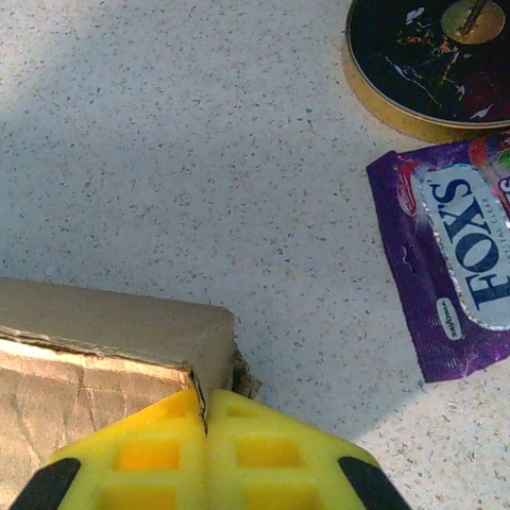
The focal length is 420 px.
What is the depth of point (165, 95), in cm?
32.4
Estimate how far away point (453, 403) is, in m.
0.228
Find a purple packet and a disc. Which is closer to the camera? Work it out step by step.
Purple packet: at (458, 204), depth ≈ 22.8 cm
Disc: at (453, 80), depth ≈ 25.6 cm
Depths: 22.8 < 25.6
Closer to the camera: purple packet
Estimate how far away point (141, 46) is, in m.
0.342
